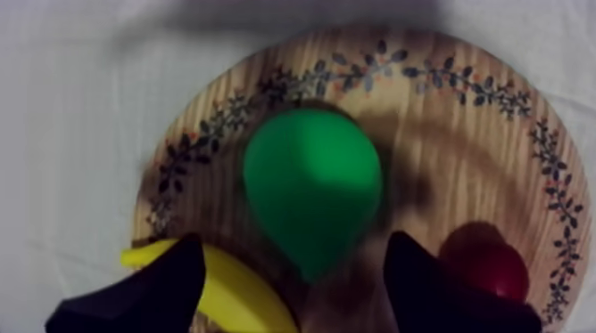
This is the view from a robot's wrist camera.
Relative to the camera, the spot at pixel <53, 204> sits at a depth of 219 millimeters.
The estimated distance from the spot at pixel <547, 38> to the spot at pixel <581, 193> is 100 millimeters.
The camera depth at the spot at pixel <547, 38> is 164 millimeters.
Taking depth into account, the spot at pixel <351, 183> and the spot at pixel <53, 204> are 226 millimeters apart.
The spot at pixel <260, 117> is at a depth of 181 millimeters.
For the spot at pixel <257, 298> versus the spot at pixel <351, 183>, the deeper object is the spot at pixel <257, 298>.
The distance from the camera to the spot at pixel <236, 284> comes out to 176 millimeters.
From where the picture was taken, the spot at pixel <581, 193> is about 164 millimeters away.
